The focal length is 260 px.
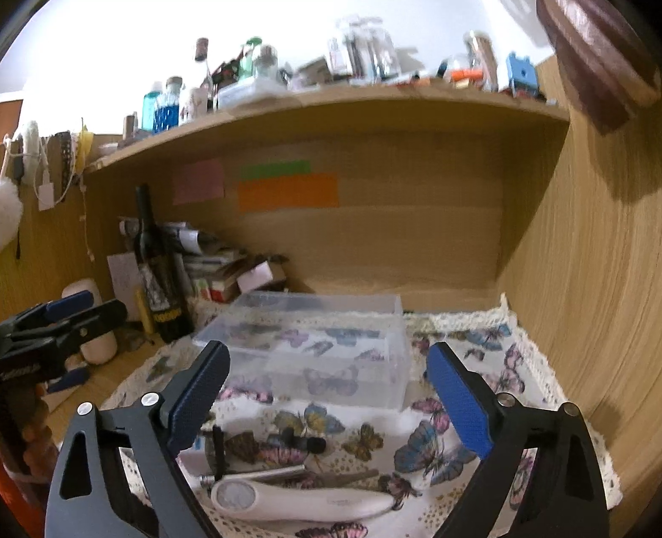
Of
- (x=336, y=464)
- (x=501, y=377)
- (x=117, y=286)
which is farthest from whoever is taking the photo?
(x=117, y=286)

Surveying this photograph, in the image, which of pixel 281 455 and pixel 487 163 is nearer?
pixel 281 455

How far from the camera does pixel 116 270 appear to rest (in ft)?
1.33

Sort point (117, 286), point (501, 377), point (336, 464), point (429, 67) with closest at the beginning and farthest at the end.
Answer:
point (336, 464), point (501, 377), point (429, 67), point (117, 286)

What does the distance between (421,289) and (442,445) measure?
0.33m

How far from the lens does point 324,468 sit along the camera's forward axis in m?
0.20

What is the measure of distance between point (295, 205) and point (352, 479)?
44.7cm

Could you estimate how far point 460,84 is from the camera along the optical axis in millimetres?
201

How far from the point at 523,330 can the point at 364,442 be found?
28.0cm

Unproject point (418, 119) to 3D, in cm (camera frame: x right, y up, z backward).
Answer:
(11.9, 20.4, -29.9)

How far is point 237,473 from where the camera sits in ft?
0.60

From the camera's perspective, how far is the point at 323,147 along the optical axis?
44.1cm

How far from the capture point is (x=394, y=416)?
25.5 centimetres

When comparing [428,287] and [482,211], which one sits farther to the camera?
[428,287]

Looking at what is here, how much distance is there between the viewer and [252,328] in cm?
44.6

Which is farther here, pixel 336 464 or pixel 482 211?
pixel 482 211

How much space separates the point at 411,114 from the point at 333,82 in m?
0.11

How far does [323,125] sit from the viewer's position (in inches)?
13.13

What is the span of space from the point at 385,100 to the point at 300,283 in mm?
391

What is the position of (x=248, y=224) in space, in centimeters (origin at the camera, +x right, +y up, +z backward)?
(-17.0, 9.2, -51.5)

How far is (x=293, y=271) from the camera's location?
53.1 cm

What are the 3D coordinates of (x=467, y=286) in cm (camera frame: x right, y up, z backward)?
(27.5, -3.5, -47.4)

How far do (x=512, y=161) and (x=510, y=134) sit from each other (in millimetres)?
59
